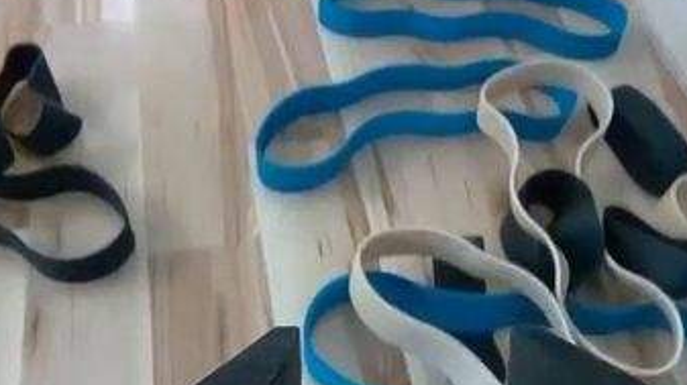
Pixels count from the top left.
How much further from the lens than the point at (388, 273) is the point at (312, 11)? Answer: Approx. 0.111m
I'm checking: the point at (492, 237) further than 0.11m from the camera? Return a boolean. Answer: True
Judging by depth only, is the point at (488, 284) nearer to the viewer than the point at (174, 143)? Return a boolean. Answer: True
